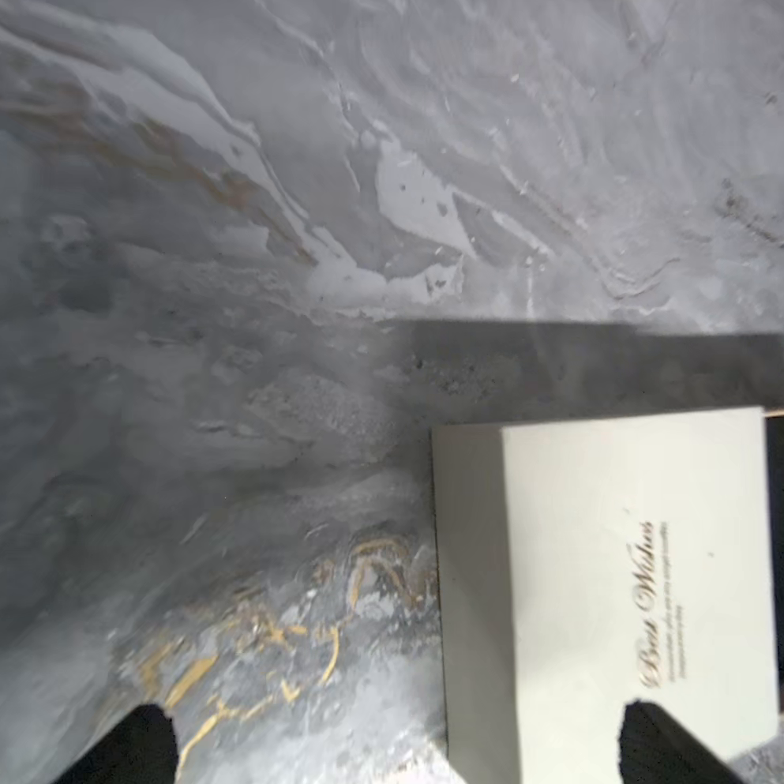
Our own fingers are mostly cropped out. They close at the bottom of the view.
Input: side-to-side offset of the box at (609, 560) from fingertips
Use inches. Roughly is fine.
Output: 2 in to the right
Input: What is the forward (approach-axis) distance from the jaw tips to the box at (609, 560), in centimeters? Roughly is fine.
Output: 4 cm
